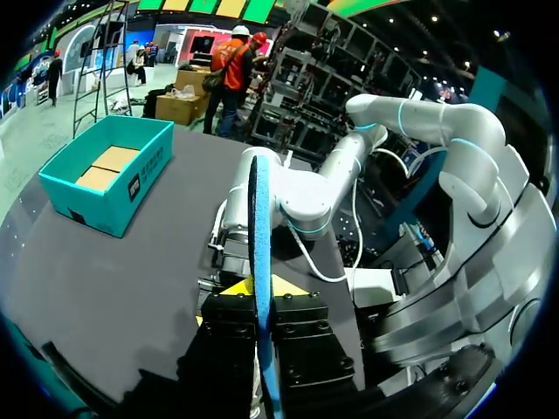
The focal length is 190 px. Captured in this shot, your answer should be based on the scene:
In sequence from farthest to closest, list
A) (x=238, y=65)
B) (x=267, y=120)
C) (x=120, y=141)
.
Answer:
(x=267, y=120) > (x=238, y=65) > (x=120, y=141)

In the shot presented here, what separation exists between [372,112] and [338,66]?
1990 millimetres

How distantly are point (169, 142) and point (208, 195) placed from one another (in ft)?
0.756

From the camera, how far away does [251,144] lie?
7.614 ft

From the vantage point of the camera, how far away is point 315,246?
0.539 metres

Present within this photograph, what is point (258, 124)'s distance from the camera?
87.30 inches

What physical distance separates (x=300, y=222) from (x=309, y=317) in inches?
11.88

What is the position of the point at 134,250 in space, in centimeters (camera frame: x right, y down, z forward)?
(-31.3, 9.5, 32.3)

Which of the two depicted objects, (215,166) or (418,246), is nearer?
(215,166)

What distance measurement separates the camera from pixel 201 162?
625 millimetres

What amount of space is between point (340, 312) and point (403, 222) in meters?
2.129

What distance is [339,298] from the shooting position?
0.433 meters

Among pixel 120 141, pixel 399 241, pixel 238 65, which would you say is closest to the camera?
pixel 120 141

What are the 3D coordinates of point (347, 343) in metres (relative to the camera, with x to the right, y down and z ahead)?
(0.183, 0.332, 0.339)

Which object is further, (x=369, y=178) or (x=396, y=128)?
(x=369, y=178)

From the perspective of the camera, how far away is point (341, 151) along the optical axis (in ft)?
1.471

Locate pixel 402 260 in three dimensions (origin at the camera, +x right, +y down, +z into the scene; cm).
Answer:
(80.4, 32.3, 91.4)

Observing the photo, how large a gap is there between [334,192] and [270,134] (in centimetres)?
210.3

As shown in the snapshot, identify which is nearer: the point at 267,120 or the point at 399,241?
the point at 399,241

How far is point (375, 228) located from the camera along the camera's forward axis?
2.139 m

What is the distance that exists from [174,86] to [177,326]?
3.289m

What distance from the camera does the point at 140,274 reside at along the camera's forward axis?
0.973 feet

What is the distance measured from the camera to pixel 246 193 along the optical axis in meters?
0.334
